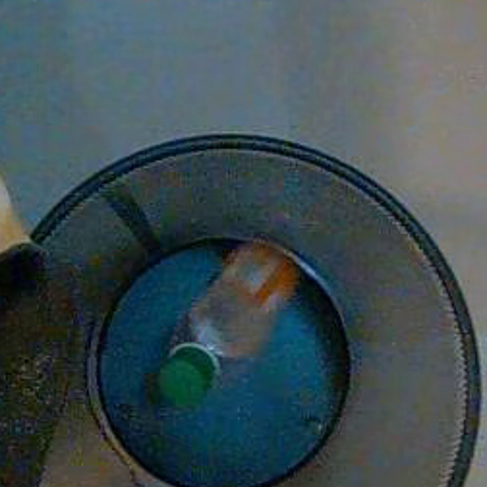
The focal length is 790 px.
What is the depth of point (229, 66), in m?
0.705
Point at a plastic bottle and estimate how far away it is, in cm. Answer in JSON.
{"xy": [229, 323], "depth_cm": 62.7}
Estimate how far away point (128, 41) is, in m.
0.707
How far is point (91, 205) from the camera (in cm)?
47.8
